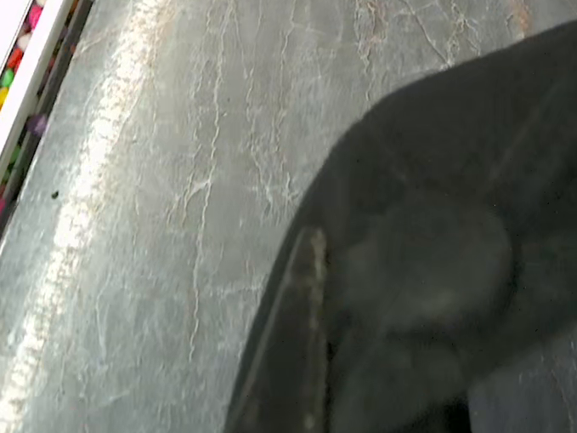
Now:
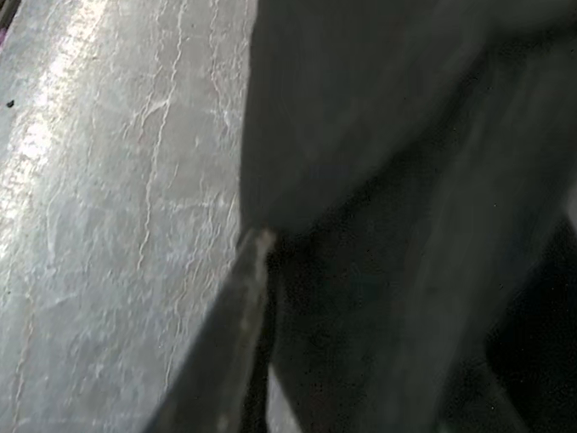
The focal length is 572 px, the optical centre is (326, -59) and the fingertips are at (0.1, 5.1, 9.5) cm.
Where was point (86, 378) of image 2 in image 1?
out of view
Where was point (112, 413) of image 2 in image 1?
out of view
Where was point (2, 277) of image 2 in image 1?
[56, 377]
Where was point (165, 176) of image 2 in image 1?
[211, 260]
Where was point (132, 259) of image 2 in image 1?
[183, 351]
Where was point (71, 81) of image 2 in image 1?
[113, 166]
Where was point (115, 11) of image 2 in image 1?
[152, 91]
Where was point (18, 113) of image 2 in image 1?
[63, 204]
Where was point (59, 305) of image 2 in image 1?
[113, 404]
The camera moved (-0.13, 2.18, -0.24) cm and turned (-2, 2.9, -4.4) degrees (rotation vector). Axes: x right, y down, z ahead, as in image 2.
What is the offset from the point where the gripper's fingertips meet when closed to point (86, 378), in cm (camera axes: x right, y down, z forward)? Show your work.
Match in image 1: out of view, so can't triangulate
Estimated depth: about 24.7 cm
Right of the camera: about -10.4 cm
Down from the camera: about 17.6 cm
Offset = (right, down, depth) - fingertips = (-10.4, 17.6, 24.7) - (0.1, 5.1, 9.5) = (-10.5, 12.5, 15.2) cm
Would the fingertips close on that exact spot? no
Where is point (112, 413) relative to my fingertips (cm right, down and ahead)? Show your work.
Match in image 1: out of view, so can't triangulate
Estimated depth: about 24.3 cm
Right of the camera: about -9.1 cm
Down from the camera: about 18.8 cm
Offset = (right, down, depth) - fingertips = (-9.1, 18.8, 24.3) - (0.1, 5.1, 9.5) = (-9.2, 13.7, 14.8) cm
Would the fingertips close on that exact spot? no
